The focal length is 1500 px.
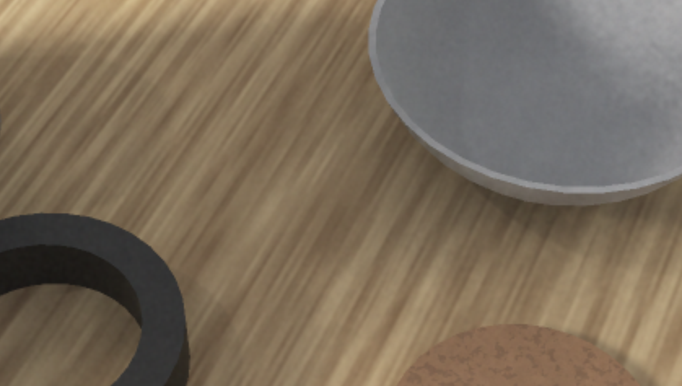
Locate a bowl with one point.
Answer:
[563,59]

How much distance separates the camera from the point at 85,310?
22.47 inches

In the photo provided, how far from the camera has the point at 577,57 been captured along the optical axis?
2.154 ft

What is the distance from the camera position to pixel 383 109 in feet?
2.103

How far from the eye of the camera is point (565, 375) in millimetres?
549

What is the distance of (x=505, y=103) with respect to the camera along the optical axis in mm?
639

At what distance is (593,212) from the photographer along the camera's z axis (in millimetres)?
605

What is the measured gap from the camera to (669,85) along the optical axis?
0.636 m
